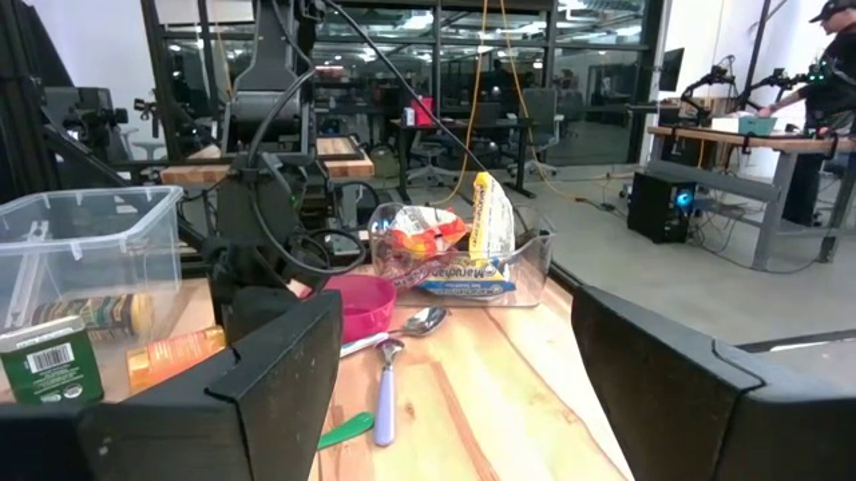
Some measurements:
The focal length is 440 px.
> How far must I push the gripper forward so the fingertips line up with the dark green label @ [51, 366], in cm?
Approx. 21.7cm
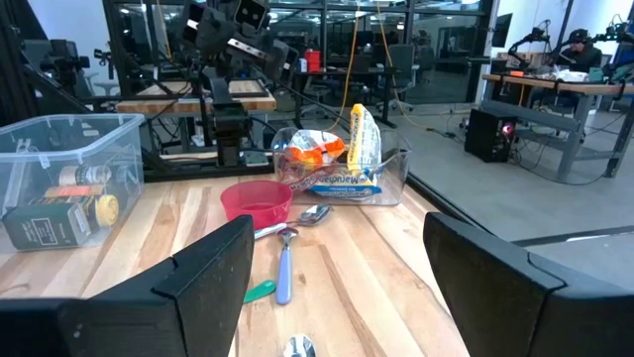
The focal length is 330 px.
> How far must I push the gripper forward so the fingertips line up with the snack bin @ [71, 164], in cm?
Approx. 29.6cm
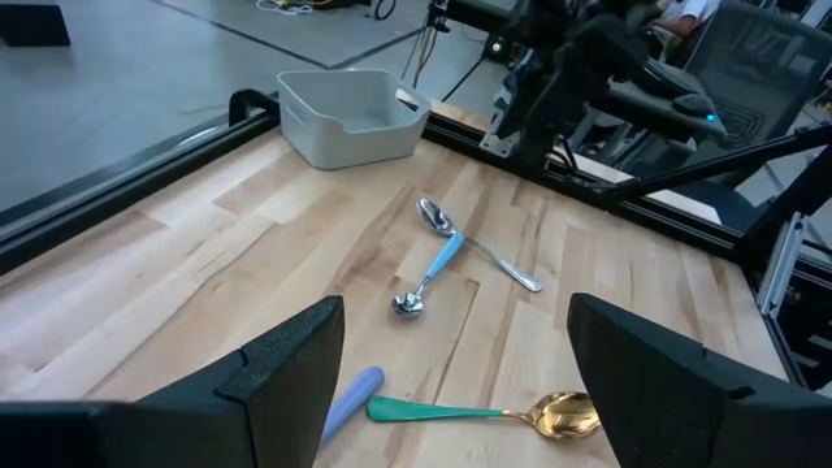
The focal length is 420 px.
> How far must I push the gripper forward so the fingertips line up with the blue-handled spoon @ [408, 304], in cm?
Approx. 26.3cm
